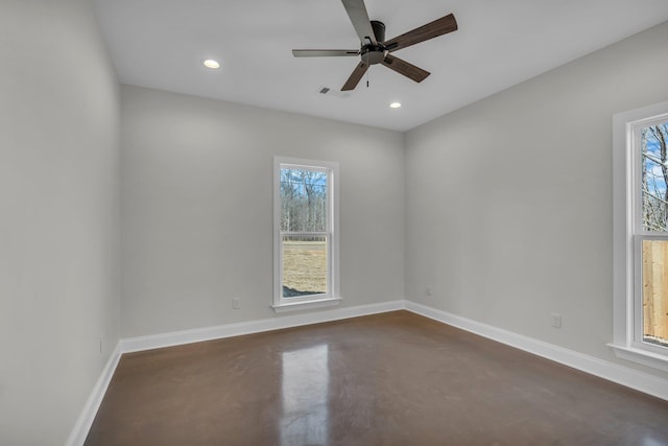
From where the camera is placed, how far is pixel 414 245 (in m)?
4.87

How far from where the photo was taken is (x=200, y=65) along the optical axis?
3014mm

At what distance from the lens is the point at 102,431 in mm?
2020

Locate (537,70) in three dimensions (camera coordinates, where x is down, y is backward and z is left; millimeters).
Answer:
(-1484, -3137, -1976)

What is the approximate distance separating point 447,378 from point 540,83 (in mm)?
2973

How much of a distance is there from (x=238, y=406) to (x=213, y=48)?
9.37ft

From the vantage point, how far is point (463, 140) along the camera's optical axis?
13.4 feet

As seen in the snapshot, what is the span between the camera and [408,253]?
16.3 feet

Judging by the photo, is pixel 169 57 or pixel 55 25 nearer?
pixel 55 25

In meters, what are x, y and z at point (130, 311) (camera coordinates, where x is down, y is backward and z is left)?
(0.93, -3.36, 2.12)

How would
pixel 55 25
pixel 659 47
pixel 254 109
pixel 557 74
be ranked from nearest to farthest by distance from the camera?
pixel 55 25, pixel 659 47, pixel 557 74, pixel 254 109

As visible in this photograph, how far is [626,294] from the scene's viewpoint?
261 centimetres

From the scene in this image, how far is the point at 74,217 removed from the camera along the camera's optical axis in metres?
1.83

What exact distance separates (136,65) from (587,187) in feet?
14.0

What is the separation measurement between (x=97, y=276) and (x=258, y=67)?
7.33 ft

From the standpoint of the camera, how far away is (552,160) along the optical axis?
3123 millimetres

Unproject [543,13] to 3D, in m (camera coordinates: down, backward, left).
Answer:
(-1.51, -2.31, -1.50)

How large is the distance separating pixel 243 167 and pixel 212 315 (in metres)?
1.78

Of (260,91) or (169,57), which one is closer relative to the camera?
(169,57)

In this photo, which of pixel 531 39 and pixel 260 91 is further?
pixel 260 91

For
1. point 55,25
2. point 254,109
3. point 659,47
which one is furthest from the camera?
point 254,109

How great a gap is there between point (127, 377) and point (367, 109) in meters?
3.81

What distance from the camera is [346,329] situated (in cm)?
403
